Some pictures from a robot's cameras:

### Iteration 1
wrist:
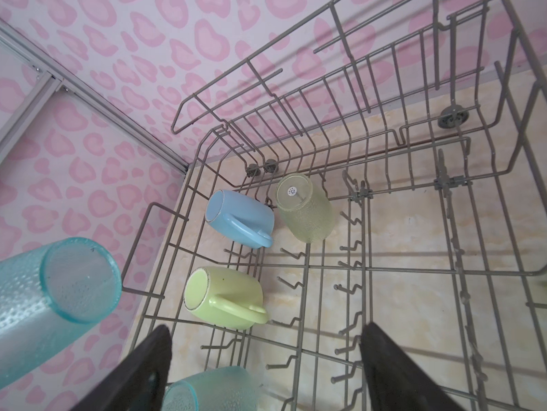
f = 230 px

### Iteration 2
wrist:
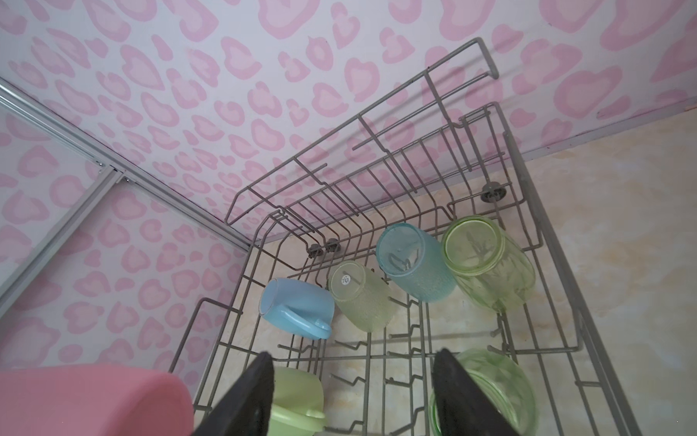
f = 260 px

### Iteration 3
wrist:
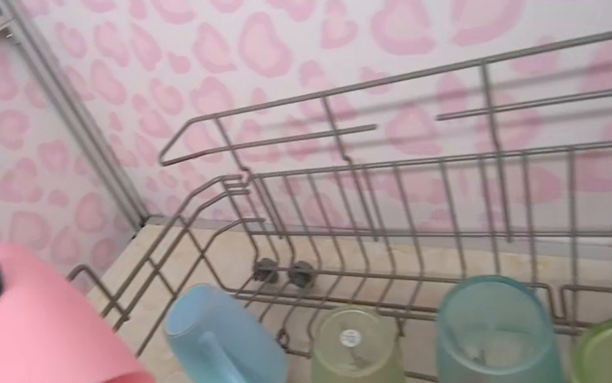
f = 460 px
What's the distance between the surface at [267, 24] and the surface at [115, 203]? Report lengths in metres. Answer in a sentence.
Measured point to point, the surface at [267, 24] and the surface at [115, 203] are 0.493 metres apart.

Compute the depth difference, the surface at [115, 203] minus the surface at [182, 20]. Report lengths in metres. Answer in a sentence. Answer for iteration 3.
The range offset of the surface at [115, 203] beyond the surface at [182, 20] is 0.276 metres.

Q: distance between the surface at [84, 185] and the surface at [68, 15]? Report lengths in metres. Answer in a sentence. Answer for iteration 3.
The vector from the surface at [84, 185] to the surface at [68, 15] has a length of 0.280 metres.

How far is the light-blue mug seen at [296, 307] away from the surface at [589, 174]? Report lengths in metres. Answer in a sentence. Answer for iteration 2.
The vector from the light-blue mug seen at [296, 307] to the surface at [589, 174] has a length of 0.460 metres.

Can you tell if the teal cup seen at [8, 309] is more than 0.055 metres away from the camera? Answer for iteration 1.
Yes

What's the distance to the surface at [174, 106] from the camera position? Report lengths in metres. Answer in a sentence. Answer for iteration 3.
The picture puts the surface at [174, 106] at a depth of 0.668 metres.

